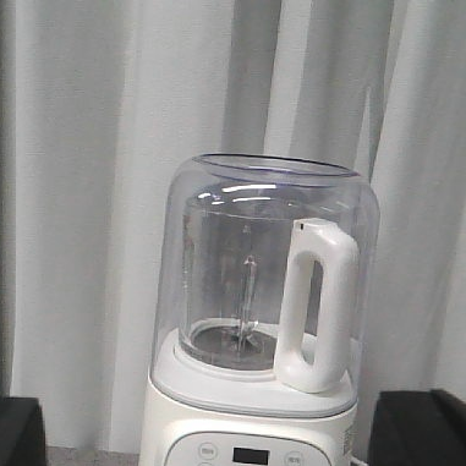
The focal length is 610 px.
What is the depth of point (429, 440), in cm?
9.4
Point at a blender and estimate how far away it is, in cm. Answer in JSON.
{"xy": [250, 429], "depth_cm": 50.4}
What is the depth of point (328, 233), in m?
0.505
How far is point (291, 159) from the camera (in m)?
0.631
